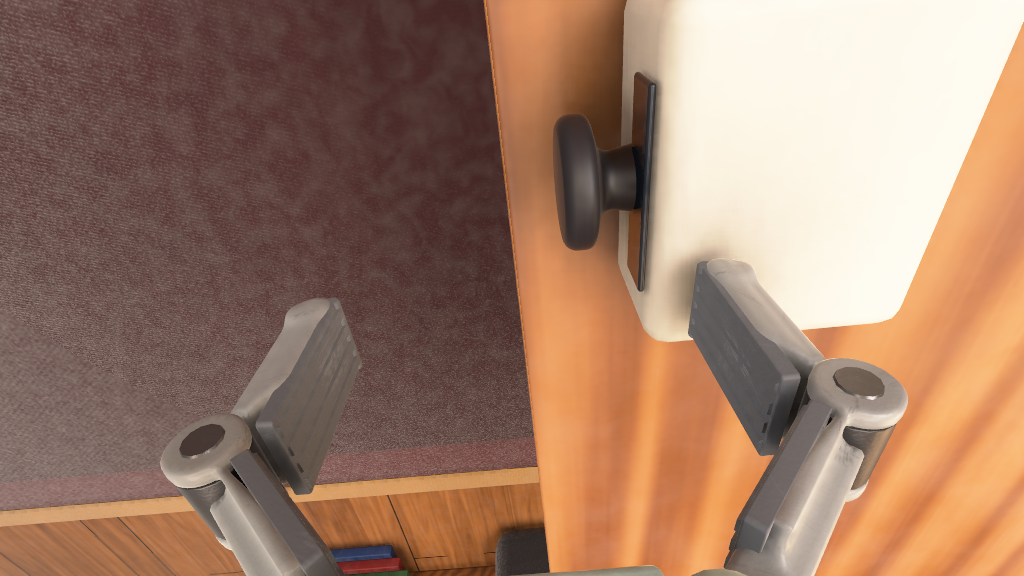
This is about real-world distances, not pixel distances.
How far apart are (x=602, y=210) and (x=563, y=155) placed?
0.86 inches

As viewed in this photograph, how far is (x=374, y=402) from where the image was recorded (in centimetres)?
128.6

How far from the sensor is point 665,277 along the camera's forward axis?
0.14 metres

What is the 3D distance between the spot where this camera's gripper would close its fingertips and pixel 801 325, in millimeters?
88

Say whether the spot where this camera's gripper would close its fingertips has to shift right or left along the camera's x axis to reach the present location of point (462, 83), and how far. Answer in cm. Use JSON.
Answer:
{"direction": "left", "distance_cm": 8.9}

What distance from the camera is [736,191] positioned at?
0.12 metres

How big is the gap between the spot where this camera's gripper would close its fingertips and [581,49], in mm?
85

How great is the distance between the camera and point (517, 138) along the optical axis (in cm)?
16.5

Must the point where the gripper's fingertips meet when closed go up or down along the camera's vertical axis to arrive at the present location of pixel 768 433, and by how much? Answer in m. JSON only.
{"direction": "down", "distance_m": 0.023}

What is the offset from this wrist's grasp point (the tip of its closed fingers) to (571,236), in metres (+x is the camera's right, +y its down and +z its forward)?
(0.015, -0.022, -0.001)

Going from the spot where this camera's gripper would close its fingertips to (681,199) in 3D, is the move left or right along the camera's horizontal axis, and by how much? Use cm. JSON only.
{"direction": "right", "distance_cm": 4.1}

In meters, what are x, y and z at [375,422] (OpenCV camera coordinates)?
(-0.377, 0.371, 1.330)

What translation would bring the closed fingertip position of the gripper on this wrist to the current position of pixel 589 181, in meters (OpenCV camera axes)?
(0.018, -0.035, -0.011)

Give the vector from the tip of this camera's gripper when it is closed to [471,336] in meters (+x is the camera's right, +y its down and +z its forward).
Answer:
(-0.100, 0.110, 1.032)

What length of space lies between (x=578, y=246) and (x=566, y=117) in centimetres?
3.6

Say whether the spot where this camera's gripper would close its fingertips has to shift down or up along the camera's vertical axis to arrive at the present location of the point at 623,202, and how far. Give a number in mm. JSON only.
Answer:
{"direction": "up", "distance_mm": 32}

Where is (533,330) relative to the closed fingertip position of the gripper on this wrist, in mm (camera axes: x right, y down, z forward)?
(7, 11, 76)

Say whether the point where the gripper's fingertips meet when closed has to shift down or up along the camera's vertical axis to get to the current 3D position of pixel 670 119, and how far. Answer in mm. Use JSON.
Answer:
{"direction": "up", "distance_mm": 47}

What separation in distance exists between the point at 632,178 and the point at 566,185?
2.1 centimetres

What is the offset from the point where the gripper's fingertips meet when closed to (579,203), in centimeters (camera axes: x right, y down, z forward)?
(1.6, -3.0, -0.9)
